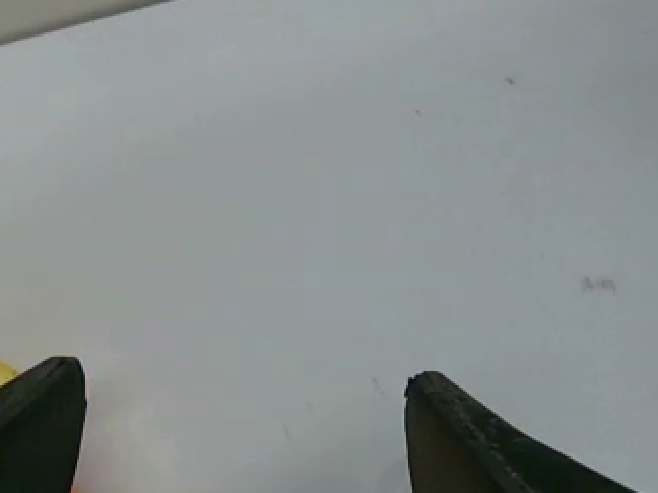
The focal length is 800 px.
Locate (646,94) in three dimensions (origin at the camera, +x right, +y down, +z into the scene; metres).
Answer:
(0.243, -0.116, 0.636)

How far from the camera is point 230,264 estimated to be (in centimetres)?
50.4

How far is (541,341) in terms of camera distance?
52.7cm

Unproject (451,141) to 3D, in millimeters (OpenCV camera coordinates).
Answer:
(86, -74, 580)

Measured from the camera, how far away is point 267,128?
1.812 feet

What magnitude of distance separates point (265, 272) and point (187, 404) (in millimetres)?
98

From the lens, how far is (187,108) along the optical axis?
0.546 m

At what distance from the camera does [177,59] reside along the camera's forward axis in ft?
1.840

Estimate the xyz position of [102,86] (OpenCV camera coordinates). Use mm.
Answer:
(-154, -109, 540)

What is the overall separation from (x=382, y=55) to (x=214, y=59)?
12.5 centimetres

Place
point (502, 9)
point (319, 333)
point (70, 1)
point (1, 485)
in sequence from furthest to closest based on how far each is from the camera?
point (502, 9) → point (70, 1) → point (319, 333) → point (1, 485)

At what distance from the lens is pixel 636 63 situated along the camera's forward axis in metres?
0.648

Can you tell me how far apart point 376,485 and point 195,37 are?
333 mm

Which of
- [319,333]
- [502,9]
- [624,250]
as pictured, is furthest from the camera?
[502,9]

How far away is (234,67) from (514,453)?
49.9 centimetres

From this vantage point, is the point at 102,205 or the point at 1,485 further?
the point at 102,205

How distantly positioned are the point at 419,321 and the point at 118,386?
0.631 feet

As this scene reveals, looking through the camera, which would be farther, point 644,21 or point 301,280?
point 644,21

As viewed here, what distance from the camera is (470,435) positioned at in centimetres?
10.8

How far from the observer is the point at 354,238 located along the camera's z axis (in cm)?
53.1

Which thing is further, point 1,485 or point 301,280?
point 301,280

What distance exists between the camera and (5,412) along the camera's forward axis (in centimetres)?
11.1

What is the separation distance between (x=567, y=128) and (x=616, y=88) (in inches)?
2.41
